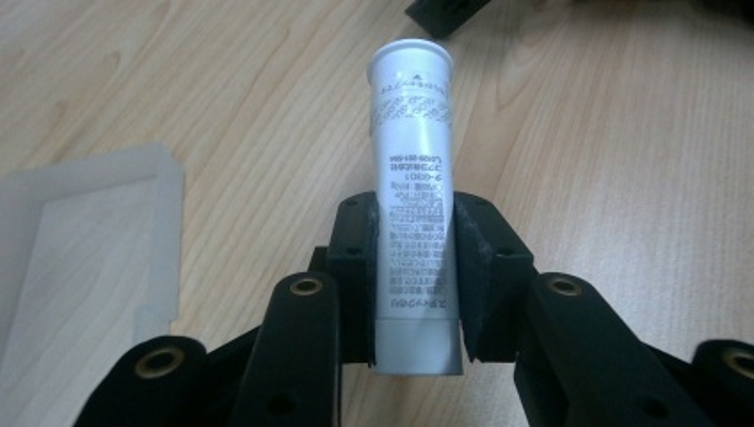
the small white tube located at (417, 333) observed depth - 9 centimetres
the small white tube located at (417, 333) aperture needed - 2 centimetres
